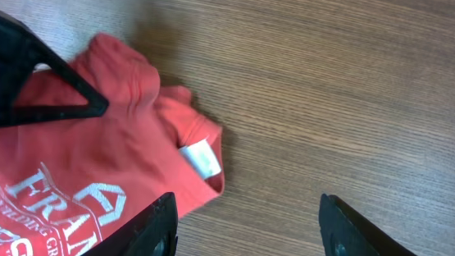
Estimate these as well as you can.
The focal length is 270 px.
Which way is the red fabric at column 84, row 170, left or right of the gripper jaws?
Left
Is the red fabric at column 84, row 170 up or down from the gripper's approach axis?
Down
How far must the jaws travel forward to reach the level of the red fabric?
~4.0 inches
